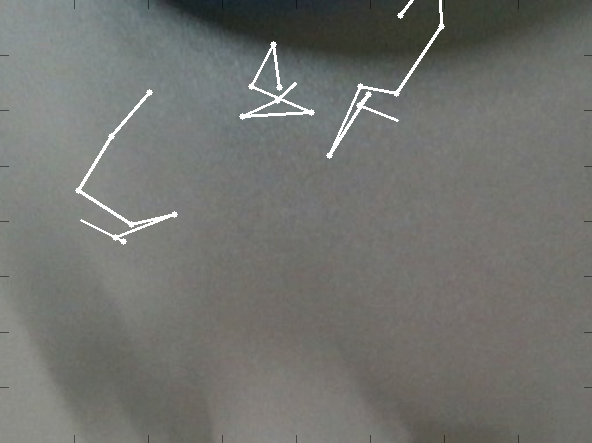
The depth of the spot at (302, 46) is sixteen centimetres.
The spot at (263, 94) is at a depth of sixteen centimetres.
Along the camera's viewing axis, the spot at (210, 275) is sixteen centimetres out.
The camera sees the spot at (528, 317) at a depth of fifteen centimetres.
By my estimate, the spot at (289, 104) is sixteen centimetres from the camera.
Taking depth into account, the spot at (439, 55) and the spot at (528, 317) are six centimetres apart.
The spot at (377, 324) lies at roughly fifteen centimetres from the camera.
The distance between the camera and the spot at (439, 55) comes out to fifteen centimetres.
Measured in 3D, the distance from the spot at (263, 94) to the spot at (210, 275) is four centimetres.
